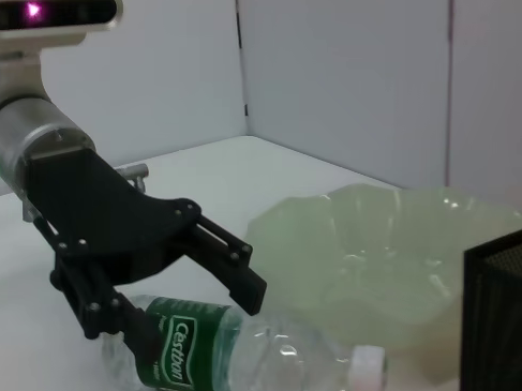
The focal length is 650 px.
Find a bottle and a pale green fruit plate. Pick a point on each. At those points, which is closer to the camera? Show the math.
Bottle: pixel (266, 361), depth ≈ 39.1 cm
Pale green fruit plate: pixel (363, 259), depth ≈ 56.8 cm
Comparison: 39.1 < 56.8
Answer: bottle
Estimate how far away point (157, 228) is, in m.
0.34
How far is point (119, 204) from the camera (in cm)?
34.9
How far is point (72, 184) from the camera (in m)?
0.36
